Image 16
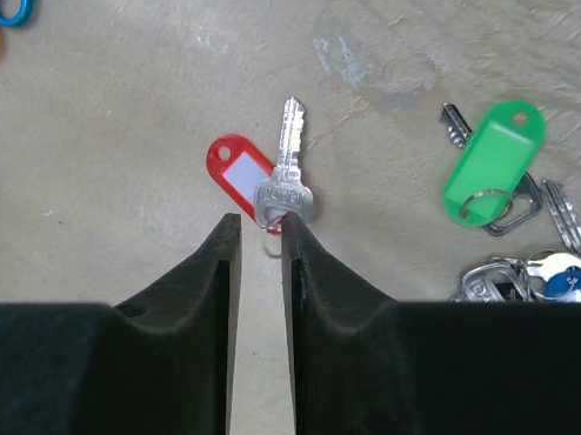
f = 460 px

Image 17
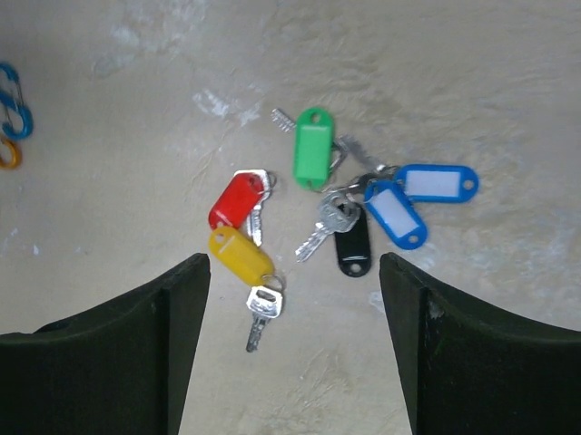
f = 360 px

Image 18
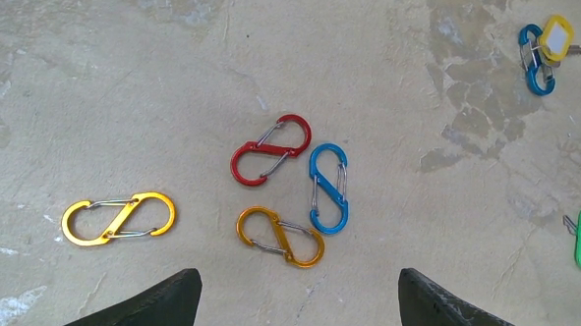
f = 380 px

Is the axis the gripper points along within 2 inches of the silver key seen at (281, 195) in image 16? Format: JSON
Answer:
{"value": true}
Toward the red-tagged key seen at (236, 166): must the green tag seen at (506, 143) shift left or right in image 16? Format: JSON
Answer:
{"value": "left"}
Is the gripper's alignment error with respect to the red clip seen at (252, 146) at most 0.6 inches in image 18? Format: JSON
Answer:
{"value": false}
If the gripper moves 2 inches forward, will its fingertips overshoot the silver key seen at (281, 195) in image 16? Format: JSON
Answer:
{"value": true}
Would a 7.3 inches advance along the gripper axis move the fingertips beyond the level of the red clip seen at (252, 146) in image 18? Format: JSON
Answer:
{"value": true}
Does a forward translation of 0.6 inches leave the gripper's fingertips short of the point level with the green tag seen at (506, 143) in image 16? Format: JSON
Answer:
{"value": true}
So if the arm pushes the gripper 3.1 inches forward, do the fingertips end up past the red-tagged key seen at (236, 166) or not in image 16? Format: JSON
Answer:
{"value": true}
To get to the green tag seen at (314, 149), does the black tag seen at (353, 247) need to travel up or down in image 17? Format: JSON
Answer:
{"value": "up"}
